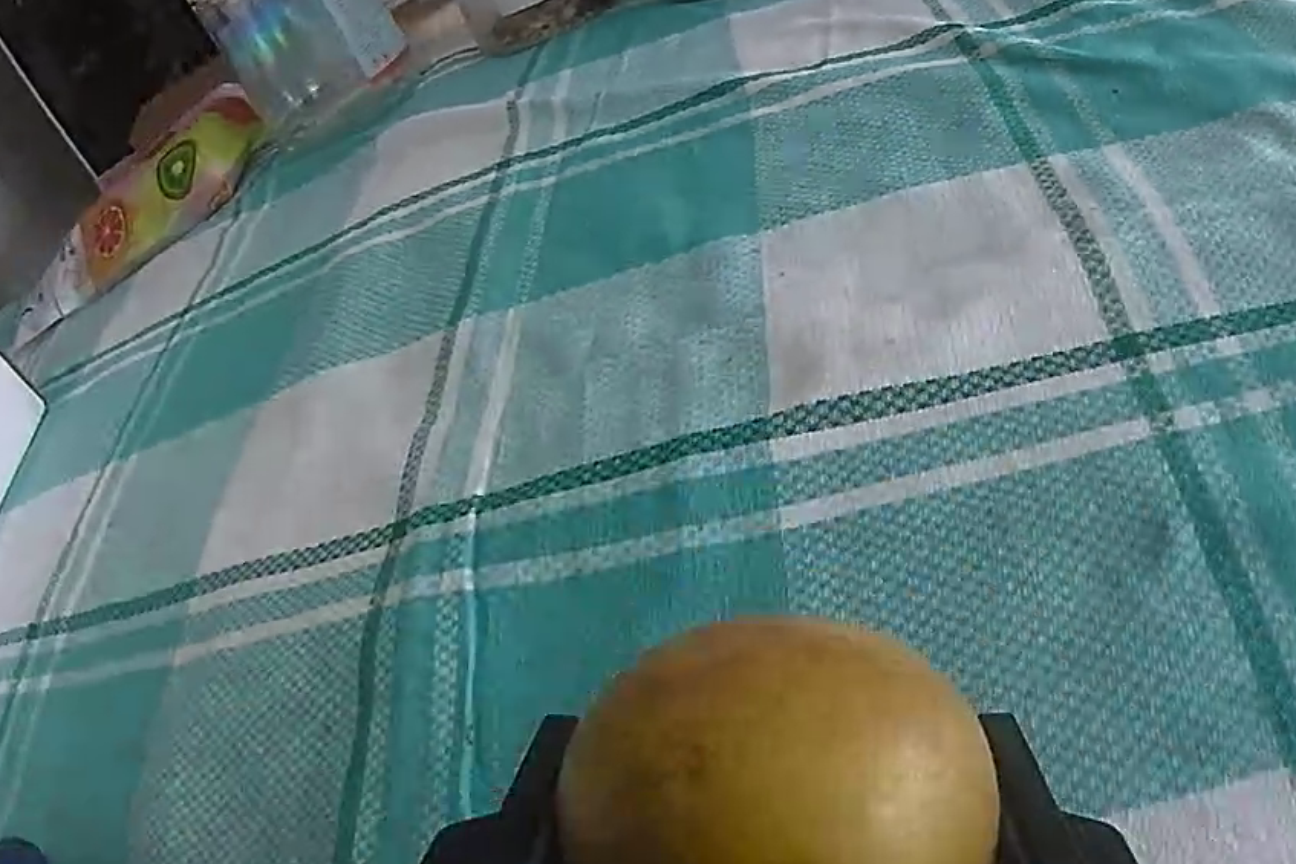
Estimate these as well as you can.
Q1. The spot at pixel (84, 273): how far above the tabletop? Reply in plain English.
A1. Measured up from the tabletop, the spot at pixel (84, 273) is at 19mm.

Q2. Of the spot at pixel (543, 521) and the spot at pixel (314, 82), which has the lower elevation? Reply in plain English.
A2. Of the spot at pixel (543, 521) and the spot at pixel (314, 82), the spot at pixel (543, 521) is lower.

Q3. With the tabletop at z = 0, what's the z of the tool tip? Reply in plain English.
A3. The fingertips are 25mm off the tabletop.

